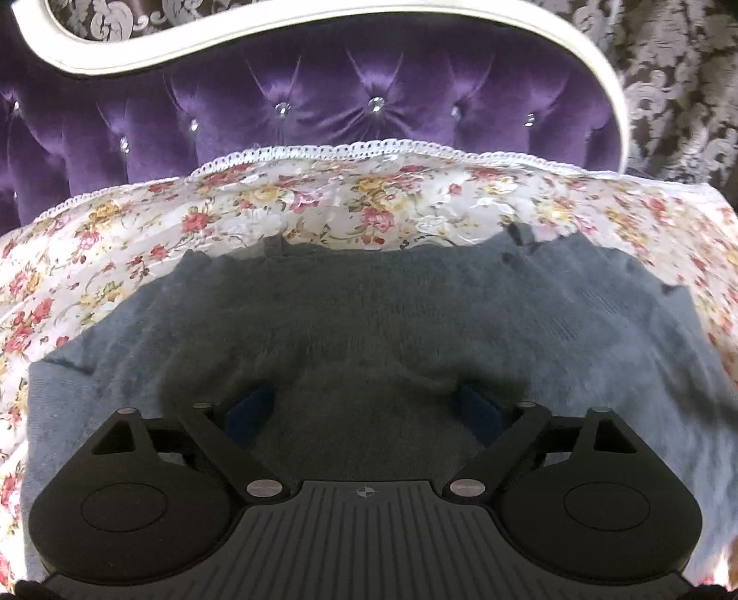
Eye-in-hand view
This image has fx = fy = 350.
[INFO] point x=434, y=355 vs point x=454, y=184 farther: point x=454, y=184
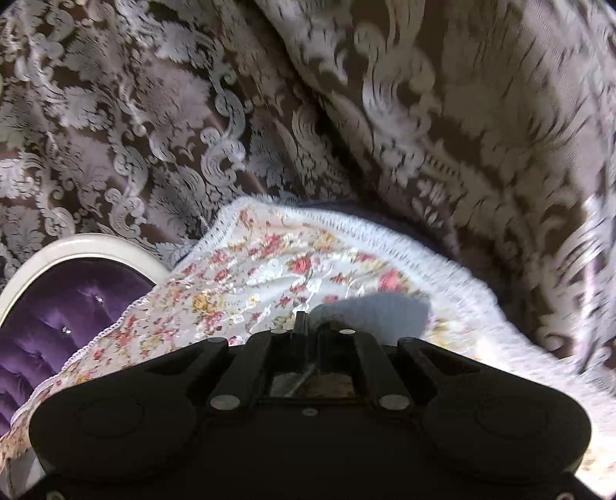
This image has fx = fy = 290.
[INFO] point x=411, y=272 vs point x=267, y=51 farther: point x=267, y=51
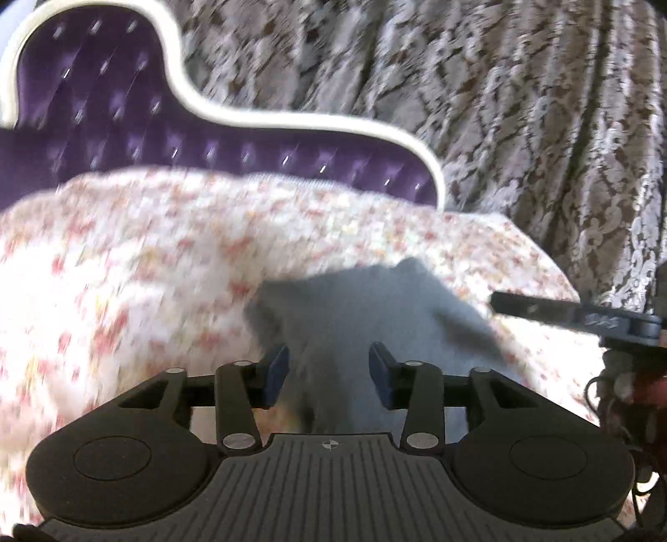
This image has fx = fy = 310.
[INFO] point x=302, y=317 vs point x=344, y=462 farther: point x=302, y=317
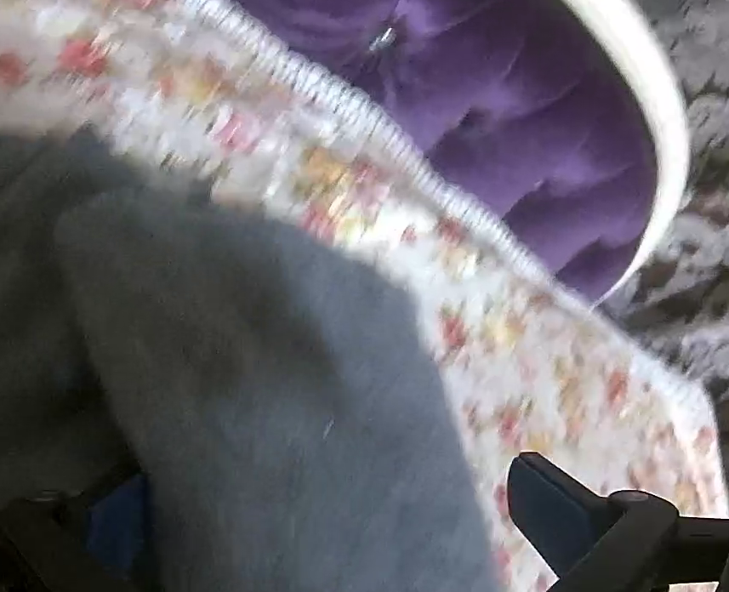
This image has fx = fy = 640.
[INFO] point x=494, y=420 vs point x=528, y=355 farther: point x=528, y=355
